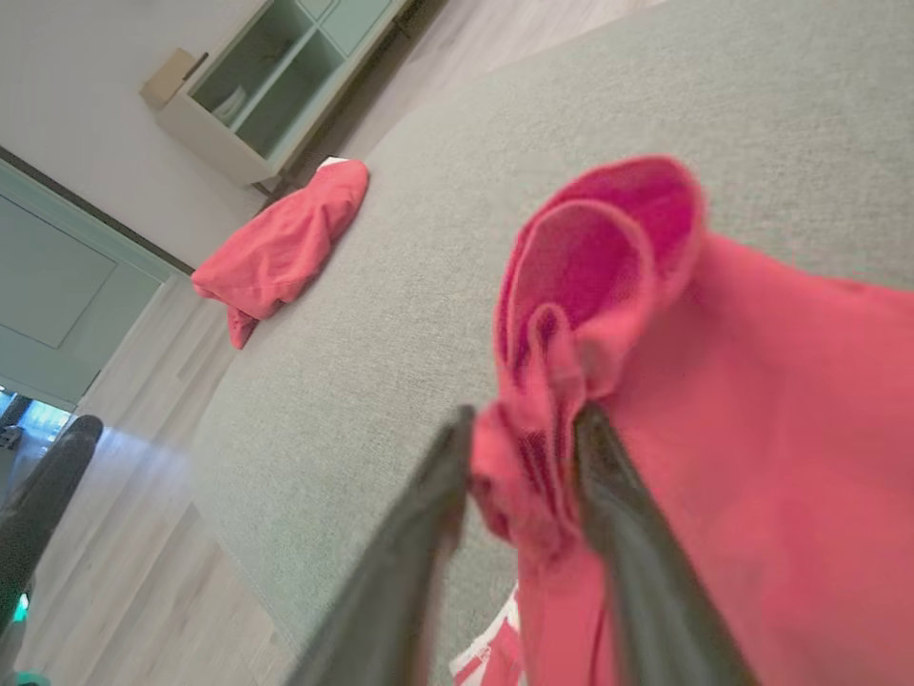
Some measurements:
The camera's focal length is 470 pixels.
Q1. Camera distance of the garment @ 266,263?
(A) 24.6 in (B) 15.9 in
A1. (B) 15.9 in

